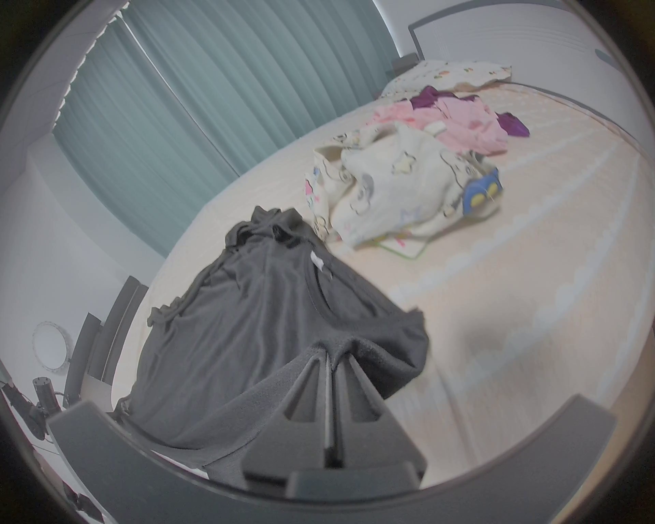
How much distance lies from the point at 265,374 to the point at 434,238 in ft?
0.653

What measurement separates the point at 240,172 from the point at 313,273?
5.431ft

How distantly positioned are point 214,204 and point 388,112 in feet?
3.472

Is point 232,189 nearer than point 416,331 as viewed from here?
No

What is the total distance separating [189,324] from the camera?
0.245m

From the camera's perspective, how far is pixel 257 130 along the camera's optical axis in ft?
3.839

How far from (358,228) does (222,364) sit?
0.672 feet

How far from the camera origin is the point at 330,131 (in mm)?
681

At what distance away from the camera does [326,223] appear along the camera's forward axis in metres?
0.184

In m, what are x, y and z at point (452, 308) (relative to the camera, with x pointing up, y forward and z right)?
(-0.033, 0.109, 0.090)

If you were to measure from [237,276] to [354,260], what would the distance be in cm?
17.6

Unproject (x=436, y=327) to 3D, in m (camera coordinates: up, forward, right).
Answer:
(-0.045, 0.107, 0.077)

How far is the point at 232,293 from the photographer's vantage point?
0.236m

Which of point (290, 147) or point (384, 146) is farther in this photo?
point (290, 147)

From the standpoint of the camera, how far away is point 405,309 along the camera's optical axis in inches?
4.94

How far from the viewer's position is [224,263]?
0.296 meters

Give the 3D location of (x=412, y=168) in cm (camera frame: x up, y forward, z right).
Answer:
(7.3, 12.0, 6.7)

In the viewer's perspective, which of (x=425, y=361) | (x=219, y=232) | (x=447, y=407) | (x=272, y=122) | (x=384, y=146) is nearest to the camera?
(x=447, y=407)

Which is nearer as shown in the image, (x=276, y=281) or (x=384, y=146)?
(x=384, y=146)

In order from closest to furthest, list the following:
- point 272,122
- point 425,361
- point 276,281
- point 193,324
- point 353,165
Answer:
1. point 425,361
2. point 353,165
3. point 276,281
4. point 193,324
5. point 272,122

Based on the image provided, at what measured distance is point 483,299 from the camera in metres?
0.099

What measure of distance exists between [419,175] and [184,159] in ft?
6.311

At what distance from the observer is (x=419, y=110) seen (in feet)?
0.692
